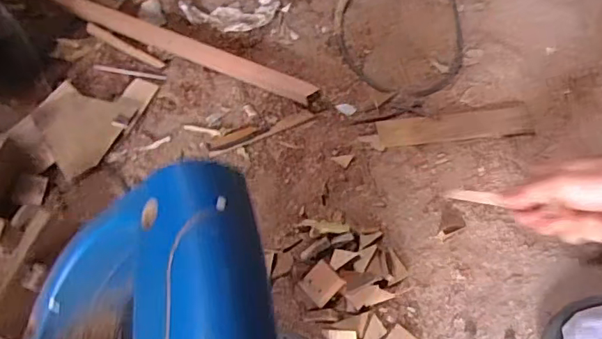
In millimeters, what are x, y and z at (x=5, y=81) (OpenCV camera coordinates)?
(-363, -108, 611)

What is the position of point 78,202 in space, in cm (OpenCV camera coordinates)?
(-25.0, 3.7, 55.9)

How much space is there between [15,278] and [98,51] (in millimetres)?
330

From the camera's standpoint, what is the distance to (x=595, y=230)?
1.507 feet

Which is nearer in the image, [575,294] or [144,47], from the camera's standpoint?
[575,294]

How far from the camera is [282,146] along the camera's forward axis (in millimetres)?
592

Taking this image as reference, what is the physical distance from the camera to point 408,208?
55.6cm

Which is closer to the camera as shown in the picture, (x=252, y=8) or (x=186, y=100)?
(x=186, y=100)

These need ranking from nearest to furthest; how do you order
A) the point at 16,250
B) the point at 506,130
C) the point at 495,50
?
the point at 16,250
the point at 506,130
the point at 495,50

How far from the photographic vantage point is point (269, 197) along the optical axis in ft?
1.845

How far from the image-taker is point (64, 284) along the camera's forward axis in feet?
0.590

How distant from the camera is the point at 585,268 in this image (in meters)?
0.517

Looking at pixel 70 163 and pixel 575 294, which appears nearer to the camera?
pixel 575 294

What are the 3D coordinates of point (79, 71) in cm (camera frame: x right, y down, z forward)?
(-29.0, -12.8, 65.2)

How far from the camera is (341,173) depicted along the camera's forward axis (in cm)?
57.6

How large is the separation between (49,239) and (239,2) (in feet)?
1.367

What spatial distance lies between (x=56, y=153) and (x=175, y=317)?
1.704 feet

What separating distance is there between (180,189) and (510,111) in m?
0.553

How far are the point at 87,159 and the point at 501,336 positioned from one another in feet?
1.596

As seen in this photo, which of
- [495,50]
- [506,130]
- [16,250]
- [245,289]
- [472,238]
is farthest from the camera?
[495,50]

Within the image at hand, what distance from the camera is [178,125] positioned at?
61.1cm

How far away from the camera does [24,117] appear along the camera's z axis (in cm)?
61.2

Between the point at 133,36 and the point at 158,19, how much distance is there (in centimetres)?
4.8
